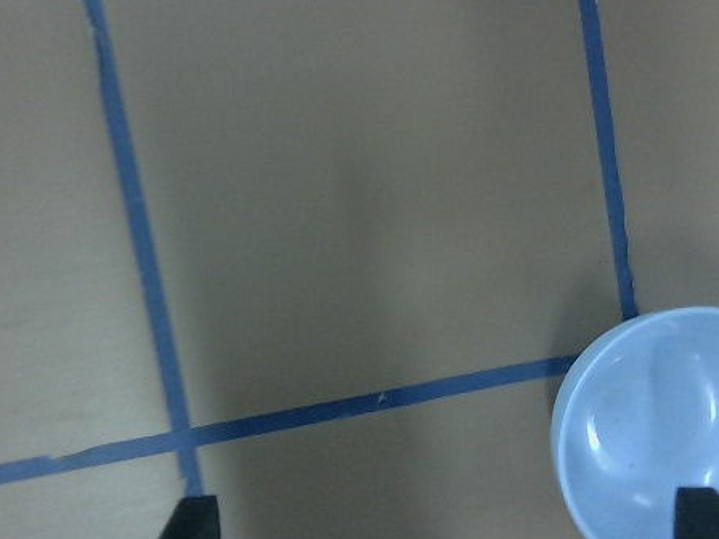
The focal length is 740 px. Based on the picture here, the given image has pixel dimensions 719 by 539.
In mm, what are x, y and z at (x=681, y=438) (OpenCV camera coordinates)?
(172, 91, 396)

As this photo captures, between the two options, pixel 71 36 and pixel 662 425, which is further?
pixel 662 425

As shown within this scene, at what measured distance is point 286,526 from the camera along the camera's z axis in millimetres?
386

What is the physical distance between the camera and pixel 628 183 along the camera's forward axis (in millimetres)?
388

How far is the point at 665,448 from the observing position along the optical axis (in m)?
0.397

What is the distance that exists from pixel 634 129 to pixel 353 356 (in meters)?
0.189

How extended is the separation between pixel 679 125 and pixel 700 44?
0.146 ft

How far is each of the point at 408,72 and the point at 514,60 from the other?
5.5cm

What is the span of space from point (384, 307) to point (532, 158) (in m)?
0.108

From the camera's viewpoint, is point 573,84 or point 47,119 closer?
point 47,119

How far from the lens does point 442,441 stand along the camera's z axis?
39.1 centimetres

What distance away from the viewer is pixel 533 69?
0.375m

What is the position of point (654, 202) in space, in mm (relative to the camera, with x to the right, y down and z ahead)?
(157, -35, 390)

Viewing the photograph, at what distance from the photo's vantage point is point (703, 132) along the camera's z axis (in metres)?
0.389

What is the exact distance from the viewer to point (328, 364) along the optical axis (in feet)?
1.246

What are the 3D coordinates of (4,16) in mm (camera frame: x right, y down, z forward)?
(-165, -117, 346)

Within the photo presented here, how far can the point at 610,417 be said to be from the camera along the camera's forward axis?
393 millimetres

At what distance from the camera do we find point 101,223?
14.19 inches

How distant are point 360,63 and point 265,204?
0.276 feet

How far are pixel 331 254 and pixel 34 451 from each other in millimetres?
172

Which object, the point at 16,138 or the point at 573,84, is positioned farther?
the point at 573,84
